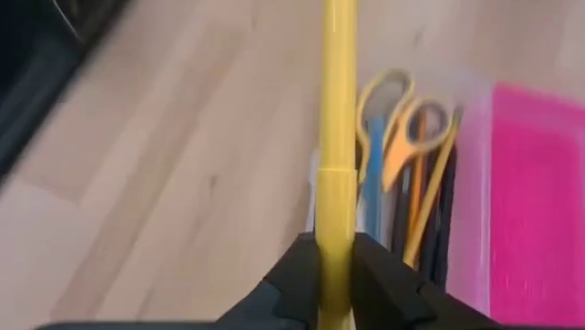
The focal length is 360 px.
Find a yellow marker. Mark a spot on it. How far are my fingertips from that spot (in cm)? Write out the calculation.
Where the fingertips would meet: at (331, 256), depth ≈ 10.9 cm
Yellow marker: at (335, 208), depth ≈ 9.4 cm
Ahead = object depth − fingertip depth = 9.4 − 10.9 = -1.5 cm
Right of the fingertips ≈ 0.0 cm
Down from the fingertips ≈ -1.5 cm
Straight-line distance = √(ahead² + right² + down²) = √((-1.5)² + 0.0² + (-1.5)²) = 2.1 cm
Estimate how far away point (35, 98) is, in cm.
24.5
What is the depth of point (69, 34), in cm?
24.5
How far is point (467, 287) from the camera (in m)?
0.26
